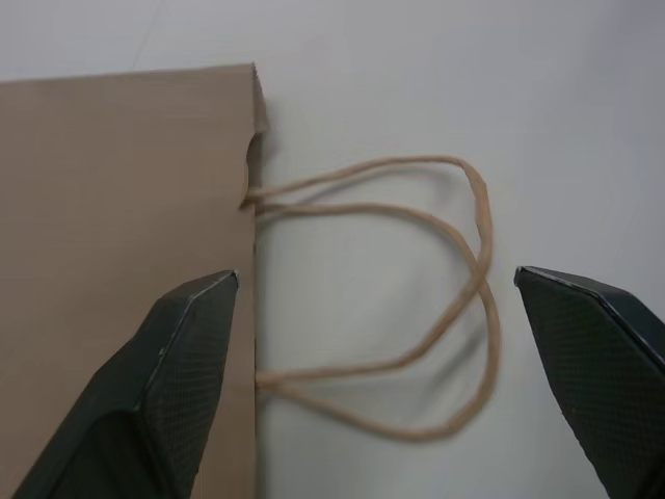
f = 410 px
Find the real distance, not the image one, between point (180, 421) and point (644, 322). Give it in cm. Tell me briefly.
Measured in 3D, the distance from point (180, 421) to point (644, 322) is 7.7cm.

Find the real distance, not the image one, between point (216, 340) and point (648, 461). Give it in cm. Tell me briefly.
Measured in 3D, the distance from point (216, 340) to point (648, 461) is 7.6cm.

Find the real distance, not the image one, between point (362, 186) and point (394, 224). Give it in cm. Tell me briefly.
Measured in 3D, the distance from point (362, 186) to point (394, 224) is 2.3cm.

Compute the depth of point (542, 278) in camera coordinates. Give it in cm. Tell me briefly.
In camera coordinates, point (542, 278) has a depth of 8.9cm.

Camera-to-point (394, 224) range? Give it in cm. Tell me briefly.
The distance between the lens and point (394, 224) is 16.5cm.

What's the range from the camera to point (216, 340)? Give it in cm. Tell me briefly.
Point (216, 340) is at a depth of 8.5cm.

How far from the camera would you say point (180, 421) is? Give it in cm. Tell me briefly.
The distance between the lens and point (180, 421) is 6.5cm.

